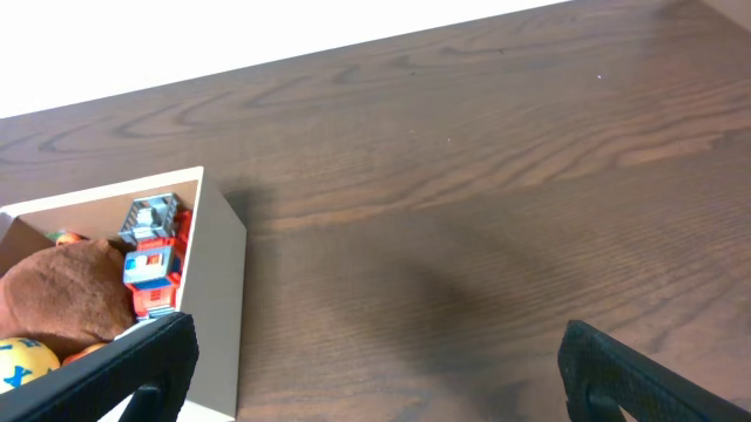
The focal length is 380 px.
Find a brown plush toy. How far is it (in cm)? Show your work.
Position in the image: (66, 308)
Opposite edges: (51, 248), (72, 352)
Apparent size = √((72 − 51)² + (352 − 248)²) = 106 px
Actual size ≈ 8.6 cm
Distance from the camera = focal length × actual size ÷ apparent size = 380 × 8.6 ÷ 106 = 30.8 cm
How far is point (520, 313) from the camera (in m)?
0.32
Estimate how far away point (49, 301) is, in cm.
28.7
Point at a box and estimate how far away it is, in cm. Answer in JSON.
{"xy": [87, 211], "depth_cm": 34.0}
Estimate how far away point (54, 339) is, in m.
0.28
